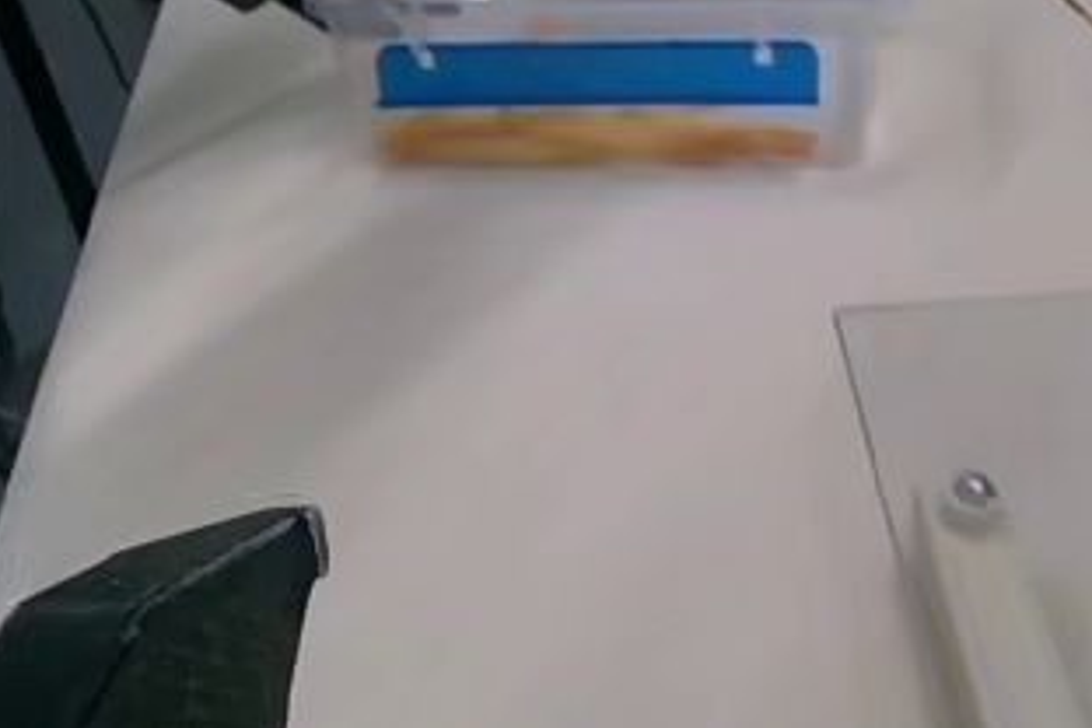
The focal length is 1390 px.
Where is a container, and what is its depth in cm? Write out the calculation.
Location: (687, 22)
Edge pixels: (327, 26), (891, 19)
Size in the image = sqrt((891 - 327)**2 + (26 - 19)**2) = 564 px
Actual size ~ 18.7 cm
Distance = focal length * actual size / size in the image = 1390 * 18.7 / 564 = 46.1 cm
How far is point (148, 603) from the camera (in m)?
0.076
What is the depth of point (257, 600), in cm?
8.8
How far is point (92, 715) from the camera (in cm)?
6.8
